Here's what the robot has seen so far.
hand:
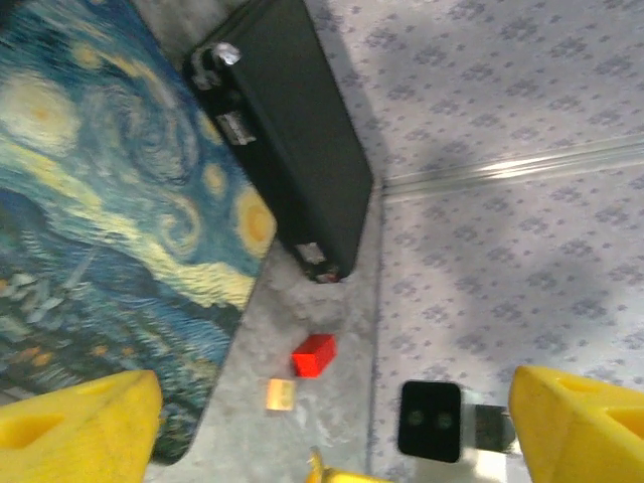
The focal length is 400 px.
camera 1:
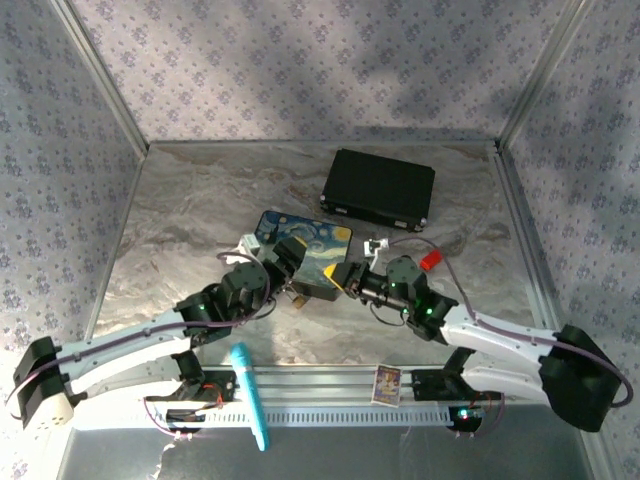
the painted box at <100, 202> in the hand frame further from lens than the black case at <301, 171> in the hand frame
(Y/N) N
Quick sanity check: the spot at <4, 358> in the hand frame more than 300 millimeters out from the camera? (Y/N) N
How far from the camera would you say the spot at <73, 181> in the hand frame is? About 166 millimeters
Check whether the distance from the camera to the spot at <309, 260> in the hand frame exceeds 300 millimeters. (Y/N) Y
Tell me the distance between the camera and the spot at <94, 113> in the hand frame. About 179 millimeters
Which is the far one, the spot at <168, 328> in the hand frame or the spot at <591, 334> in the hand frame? The spot at <591, 334> in the hand frame
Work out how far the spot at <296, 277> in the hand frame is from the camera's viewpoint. About 495 millimeters
